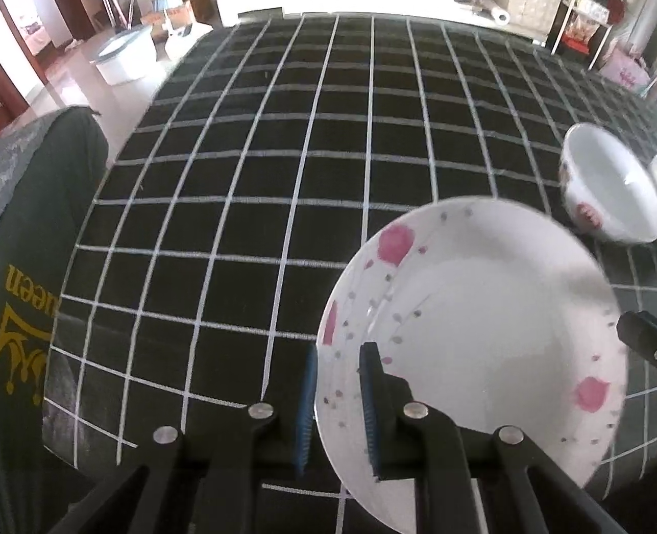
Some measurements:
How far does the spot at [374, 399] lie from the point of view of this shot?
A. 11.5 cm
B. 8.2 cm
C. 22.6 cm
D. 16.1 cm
B
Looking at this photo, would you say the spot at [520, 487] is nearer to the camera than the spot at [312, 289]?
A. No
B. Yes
B
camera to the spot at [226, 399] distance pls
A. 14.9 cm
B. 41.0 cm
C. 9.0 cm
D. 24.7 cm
A
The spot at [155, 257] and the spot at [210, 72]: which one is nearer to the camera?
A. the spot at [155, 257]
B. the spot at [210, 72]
A
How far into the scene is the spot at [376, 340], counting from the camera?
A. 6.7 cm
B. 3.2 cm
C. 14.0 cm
C
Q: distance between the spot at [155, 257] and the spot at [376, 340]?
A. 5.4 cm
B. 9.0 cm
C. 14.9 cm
C
